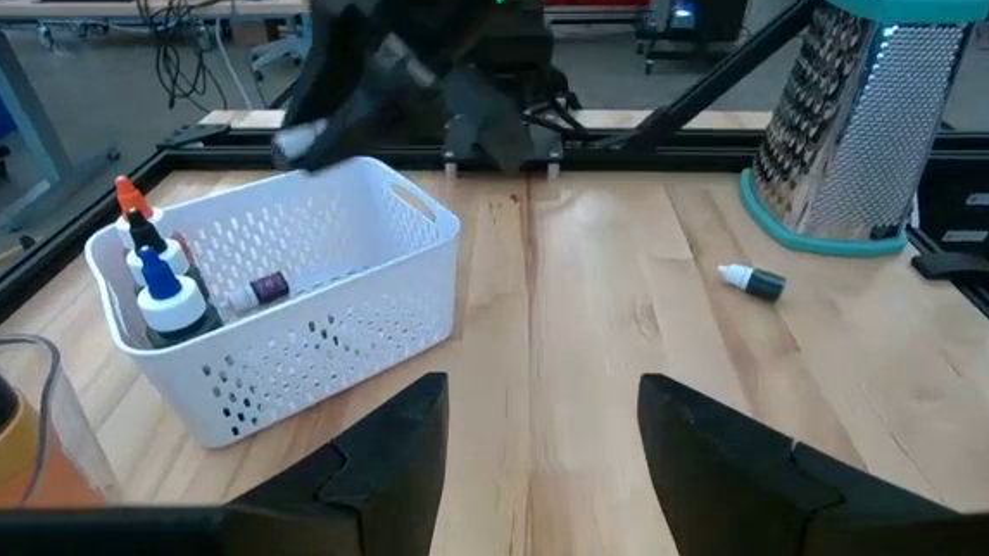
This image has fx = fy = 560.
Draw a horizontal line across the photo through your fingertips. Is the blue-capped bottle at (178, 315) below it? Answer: no
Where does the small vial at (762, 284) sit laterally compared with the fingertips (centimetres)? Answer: right by 18.6 centimetres
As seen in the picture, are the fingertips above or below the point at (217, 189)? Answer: below
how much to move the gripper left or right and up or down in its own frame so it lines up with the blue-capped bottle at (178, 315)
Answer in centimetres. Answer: left by 16.3 centimetres / down by 4.0 centimetres
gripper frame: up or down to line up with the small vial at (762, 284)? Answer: down
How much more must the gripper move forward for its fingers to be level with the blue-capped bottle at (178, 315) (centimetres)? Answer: 15.1 centimetres
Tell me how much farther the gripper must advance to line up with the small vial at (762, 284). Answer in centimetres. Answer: 29.8 centimetres
